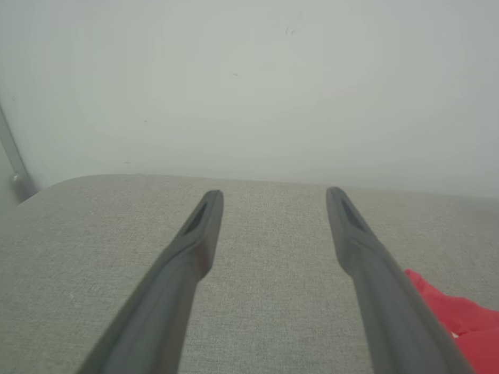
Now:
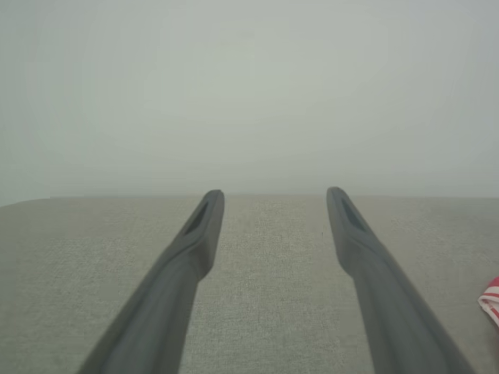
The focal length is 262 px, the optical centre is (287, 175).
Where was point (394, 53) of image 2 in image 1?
[433, 53]
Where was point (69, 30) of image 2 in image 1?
[131, 23]
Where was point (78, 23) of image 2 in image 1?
[139, 16]
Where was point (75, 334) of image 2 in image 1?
hidden
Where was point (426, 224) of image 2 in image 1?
[455, 220]
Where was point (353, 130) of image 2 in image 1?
[386, 126]
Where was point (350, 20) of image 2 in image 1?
[392, 20]
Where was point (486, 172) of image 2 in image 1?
out of view
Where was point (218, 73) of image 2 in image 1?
[263, 67]
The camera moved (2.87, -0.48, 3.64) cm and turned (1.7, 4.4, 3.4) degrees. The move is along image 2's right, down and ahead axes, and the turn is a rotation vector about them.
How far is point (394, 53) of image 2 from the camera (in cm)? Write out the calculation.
In image 1: (433, 53)
Lens distortion: small
Corrected for the turn = (433, 53) rotated by (-1.7, -4.4, -3.4) degrees = (399, 59)
Parallax in y = 59 - 53 = 6 px, too small to triangulate
Depth: about 53.3 cm
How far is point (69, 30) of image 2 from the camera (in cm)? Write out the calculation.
In image 1: (131, 23)
Lens distortion: too large to triangulate
Depth: about 45.7 cm
